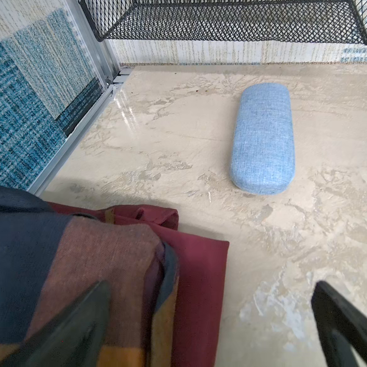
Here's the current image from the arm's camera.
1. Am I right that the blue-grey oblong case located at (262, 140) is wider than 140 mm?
No
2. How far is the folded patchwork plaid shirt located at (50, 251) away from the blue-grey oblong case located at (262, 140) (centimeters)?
Approximately 17.8 cm
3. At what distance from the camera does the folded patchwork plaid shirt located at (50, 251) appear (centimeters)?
Approximately 10.4 cm
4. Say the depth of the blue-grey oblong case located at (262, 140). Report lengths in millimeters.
Approximately 206 mm
